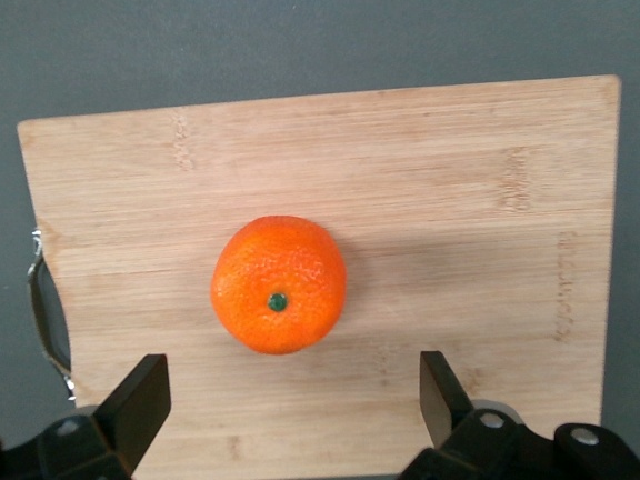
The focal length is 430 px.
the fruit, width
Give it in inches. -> About 2.5 inches across.
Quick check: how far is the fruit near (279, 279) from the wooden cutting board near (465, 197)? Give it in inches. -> I'd say 4.5 inches.
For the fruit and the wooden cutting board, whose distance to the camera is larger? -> Probably the wooden cutting board.
